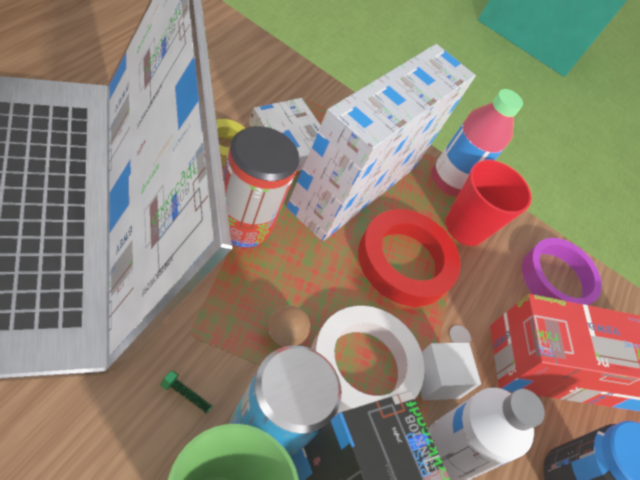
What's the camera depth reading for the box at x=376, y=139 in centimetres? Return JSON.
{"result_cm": 54.7}
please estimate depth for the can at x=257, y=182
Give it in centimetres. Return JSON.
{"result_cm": 53.8}
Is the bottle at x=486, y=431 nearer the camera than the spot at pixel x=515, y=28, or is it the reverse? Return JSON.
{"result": "bottle at x=486, y=431"}
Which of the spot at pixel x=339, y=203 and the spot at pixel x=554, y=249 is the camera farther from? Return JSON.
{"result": "spot at pixel x=554, y=249"}
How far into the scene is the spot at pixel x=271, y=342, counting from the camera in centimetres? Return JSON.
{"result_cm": 57.9}
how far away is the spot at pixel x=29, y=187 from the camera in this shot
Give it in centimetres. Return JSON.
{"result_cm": 58.2}
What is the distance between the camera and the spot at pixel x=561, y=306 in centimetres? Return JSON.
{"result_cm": 61.1}
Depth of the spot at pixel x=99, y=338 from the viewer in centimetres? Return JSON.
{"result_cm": 52.1}
